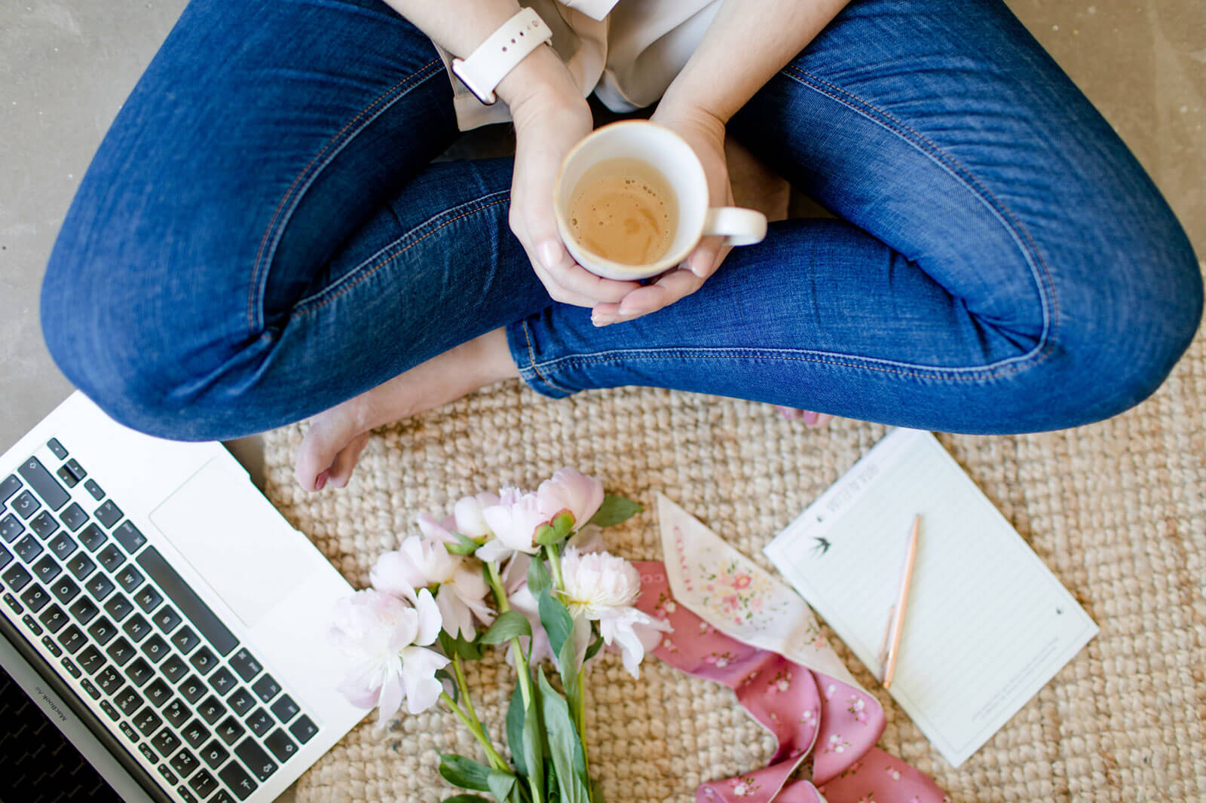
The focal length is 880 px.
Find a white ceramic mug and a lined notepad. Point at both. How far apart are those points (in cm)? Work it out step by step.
White ceramic mug: at (679, 184), depth ≈ 43.9 cm
Lined notepad: at (950, 596), depth ≈ 66.4 cm
Offset across the image ≈ 34.2 cm
Depth offset = 66.4 - 43.9 = 22.5 cm
Straight-line distance = sqrt(offset across the image^2 + depth offset^2) = sqrt(34.2^2 + 22.5^2) = 40.9 cm
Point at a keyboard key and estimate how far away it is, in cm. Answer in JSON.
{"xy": [187, 600], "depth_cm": 60.0}
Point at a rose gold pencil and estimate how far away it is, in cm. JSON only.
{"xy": [900, 608], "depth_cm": 65.6}
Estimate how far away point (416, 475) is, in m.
0.657
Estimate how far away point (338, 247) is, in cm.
50.1
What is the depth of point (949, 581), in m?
0.666
